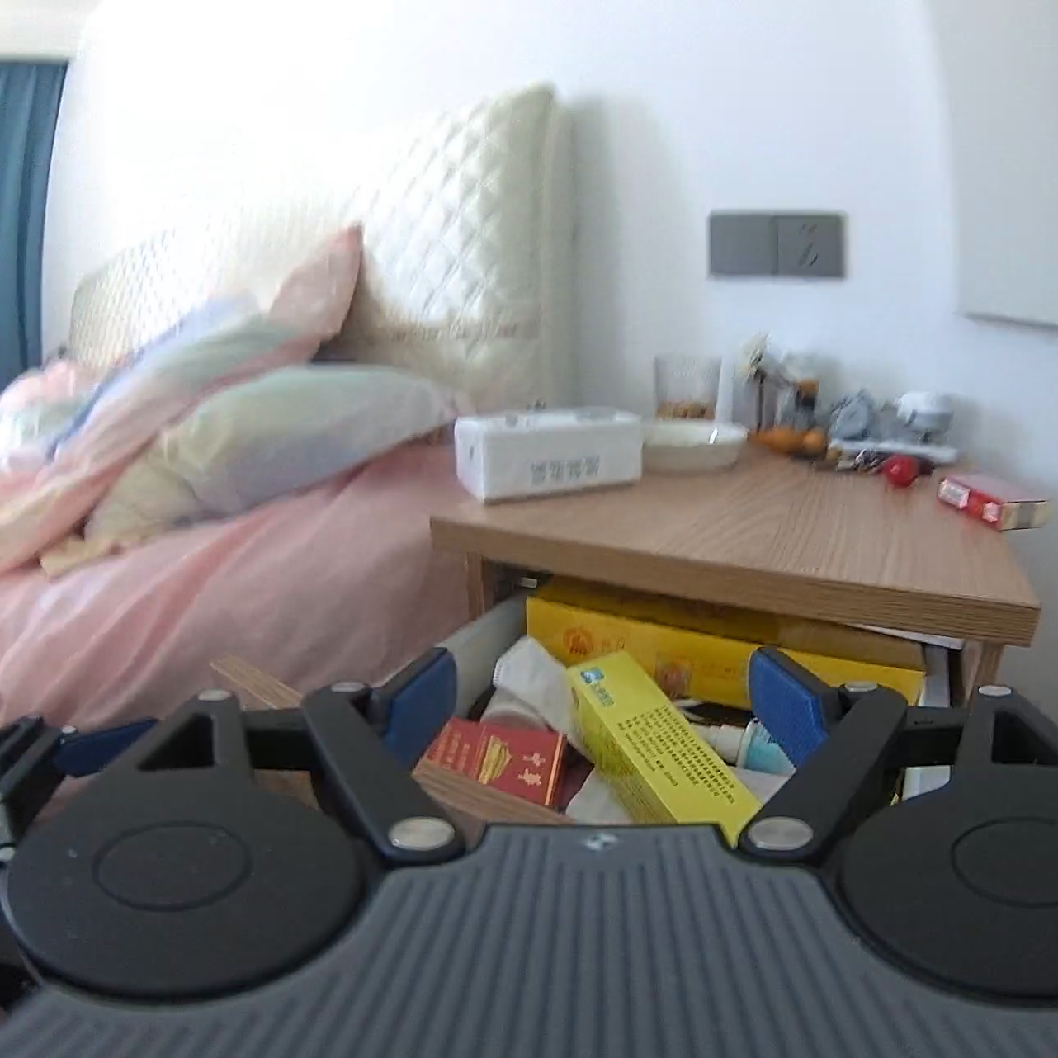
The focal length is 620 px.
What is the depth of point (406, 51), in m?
0.80
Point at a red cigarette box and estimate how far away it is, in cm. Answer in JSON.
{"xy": [994, 501], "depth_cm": 38.0}
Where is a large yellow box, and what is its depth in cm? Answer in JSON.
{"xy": [696, 649], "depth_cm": 38.4}
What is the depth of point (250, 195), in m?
0.89
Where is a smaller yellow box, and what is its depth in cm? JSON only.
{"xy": [640, 743], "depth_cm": 29.2}
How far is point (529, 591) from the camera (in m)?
0.48
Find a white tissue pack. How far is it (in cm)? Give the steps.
Location: (535, 452)
Edge pixels: (545, 411), (554, 494)
Apparent size = √((554 - 545)² + (494 - 411)²) = 83 px
True size ≈ 6.5 cm
Depth = focal length × true size / apparent size = 620 × 6.5 / 83 = 48.6 cm
